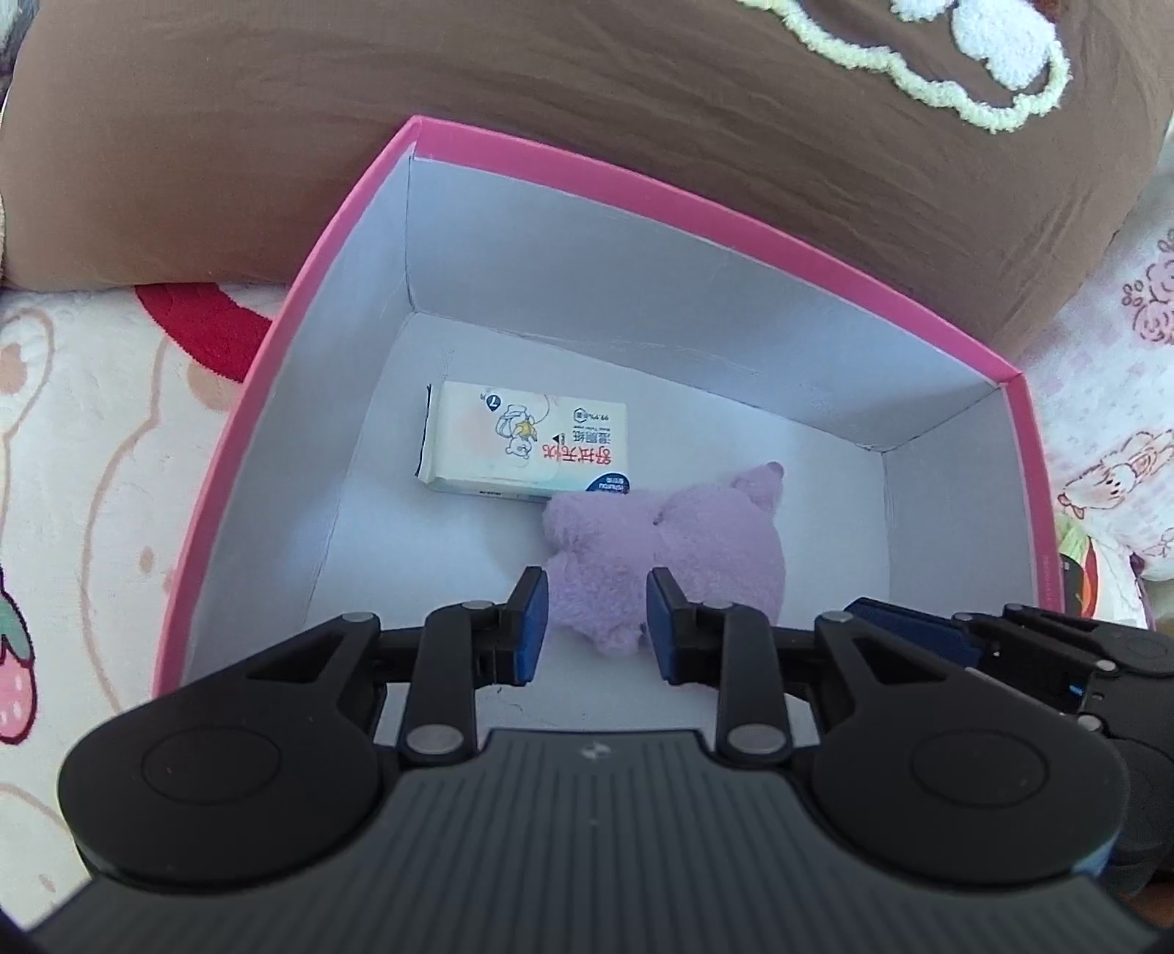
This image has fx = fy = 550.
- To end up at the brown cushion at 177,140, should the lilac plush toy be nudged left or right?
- left
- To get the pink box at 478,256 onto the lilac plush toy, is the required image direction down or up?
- down
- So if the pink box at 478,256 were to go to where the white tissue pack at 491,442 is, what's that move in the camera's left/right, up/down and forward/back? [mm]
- 6 millimeters right / 73 millimeters down / 5 millimeters forward
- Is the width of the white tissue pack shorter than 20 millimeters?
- nope
